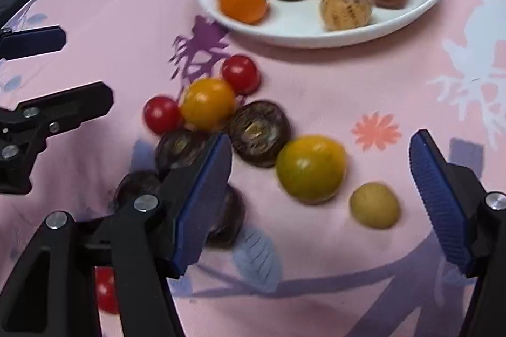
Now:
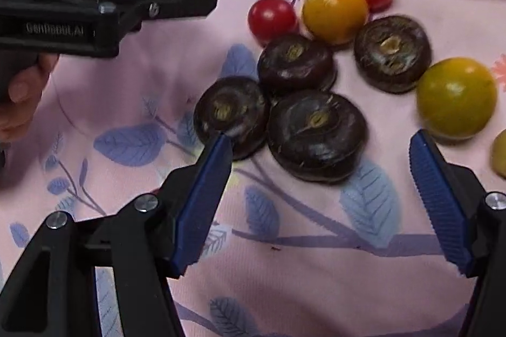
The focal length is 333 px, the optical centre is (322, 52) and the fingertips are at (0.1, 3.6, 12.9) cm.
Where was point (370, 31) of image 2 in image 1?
[237, 119]
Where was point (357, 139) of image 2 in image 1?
[232, 214]
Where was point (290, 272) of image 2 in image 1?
[207, 318]
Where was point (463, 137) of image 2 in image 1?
[322, 199]
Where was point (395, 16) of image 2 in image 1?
[257, 102]
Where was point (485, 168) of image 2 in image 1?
[349, 220]
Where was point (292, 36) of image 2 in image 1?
[178, 131]
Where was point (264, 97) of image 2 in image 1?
[162, 187]
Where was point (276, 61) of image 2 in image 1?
[167, 155]
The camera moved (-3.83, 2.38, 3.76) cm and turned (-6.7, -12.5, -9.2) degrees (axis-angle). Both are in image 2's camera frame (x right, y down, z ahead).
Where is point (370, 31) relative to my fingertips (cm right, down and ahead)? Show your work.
In image 1: (237, 119)
Lens distortion: too large to triangulate
Estimated depth ≈ 17.7 cm
Right of the camera = (x − centre x) × depth / focal length = (370 − 322) × 17.7 / 333 = 2.6 cm
Down from the camera = (y − centre y) × depth / focal length = (31 − 52) × 17.7 / 333 = -1.1 cm
Offset = (right, down, depth) − fingertips = (2.6, -1.1, 17.7) − (0.1, 3.6, 12.9) = (2.5, -4.7, 4.8) cm
Between the fingers? no
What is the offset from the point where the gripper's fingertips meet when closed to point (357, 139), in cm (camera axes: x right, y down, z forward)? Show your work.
In image 1: (232, 214)
Lens distortion: too large to triangulate
Estimated depth ≈ 13.7 cm
Right of the camera = (x − centre x) × depth / focal length = (357 − 322) × 13.7 / 333 = 1.4 cm
Down from the camera = (y − centre y) × depth / focal length = (139 − 52) × 13.7 / 333 = 3.6 cm
Offset = (right, down, depth) − fingertips = (1.4, 3.6, 13.7) − (0.1, 3.6, 12.9) = (1.3, 0.0, 0.8) cm
Between the fingers? maybe
